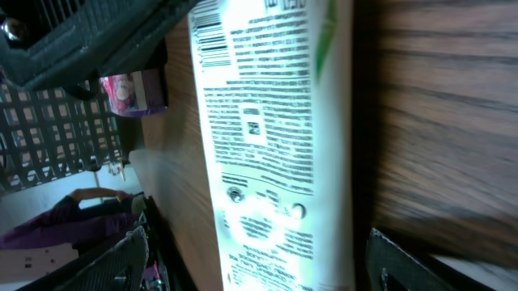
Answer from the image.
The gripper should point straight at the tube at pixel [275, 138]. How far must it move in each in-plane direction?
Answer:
right by 0.6 cm / up by 3.8 cm
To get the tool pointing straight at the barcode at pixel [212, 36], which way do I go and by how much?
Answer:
left by 1.4 cm / up by 6.8 cm
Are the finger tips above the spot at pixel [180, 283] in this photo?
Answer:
yes
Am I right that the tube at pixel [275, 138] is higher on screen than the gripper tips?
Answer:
yes
